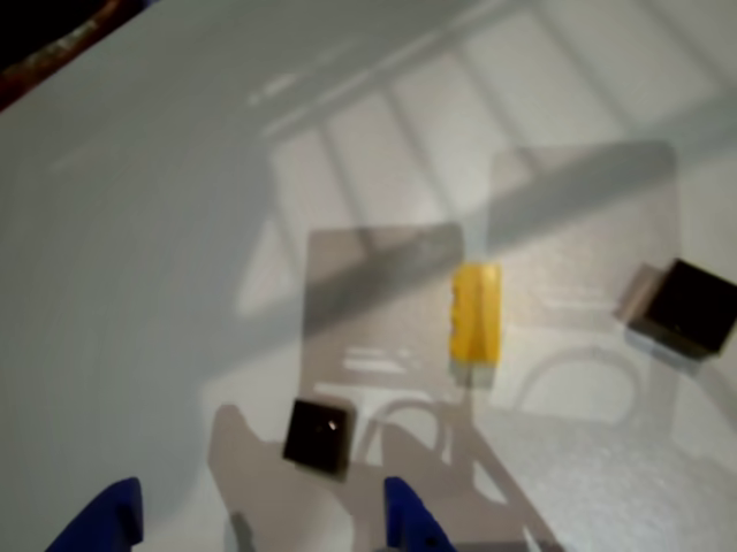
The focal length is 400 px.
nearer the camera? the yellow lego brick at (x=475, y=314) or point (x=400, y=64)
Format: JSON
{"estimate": "yellow lego brick at (x=475, y=314)"}
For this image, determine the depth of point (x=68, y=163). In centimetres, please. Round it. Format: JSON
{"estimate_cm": 19}
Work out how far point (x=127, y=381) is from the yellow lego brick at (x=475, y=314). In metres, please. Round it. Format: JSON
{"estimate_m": 0.13}
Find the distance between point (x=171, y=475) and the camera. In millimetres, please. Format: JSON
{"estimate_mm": 137}
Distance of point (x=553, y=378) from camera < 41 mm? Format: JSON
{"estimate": false}
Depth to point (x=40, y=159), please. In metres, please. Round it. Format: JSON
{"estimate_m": 0.20}
